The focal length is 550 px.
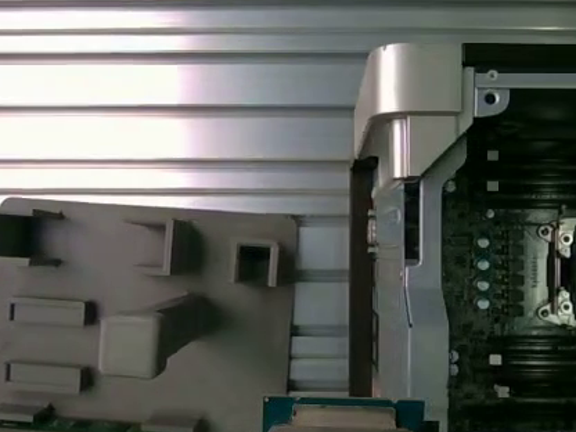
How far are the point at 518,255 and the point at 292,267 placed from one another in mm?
156

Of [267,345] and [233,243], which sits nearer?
[233,243]

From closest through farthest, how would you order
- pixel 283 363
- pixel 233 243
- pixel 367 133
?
pixel 367 133 → pixel 233 243 → pixel 283 363

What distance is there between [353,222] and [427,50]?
166 mm

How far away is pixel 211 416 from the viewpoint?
0.39m

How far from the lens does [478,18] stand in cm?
40.4

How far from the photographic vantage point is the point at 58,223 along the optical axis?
40.5 cm

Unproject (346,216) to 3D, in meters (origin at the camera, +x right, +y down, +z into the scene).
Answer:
(0.043, 0.001, 0.400)

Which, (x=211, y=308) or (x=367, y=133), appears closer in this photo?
(x=367, y=133)

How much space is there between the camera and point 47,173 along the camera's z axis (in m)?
0.41

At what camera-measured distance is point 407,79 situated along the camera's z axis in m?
0.23

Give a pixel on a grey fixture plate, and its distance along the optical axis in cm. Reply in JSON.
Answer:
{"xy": [130, 338], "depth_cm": 25.5}

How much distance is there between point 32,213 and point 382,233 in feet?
0.76

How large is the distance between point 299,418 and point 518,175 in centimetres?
28.3

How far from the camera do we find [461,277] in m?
0.37

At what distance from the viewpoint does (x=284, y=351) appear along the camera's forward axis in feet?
1.28

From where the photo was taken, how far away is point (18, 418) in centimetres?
37.2

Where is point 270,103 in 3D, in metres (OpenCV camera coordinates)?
(-0.012, -0.082, 0.409)
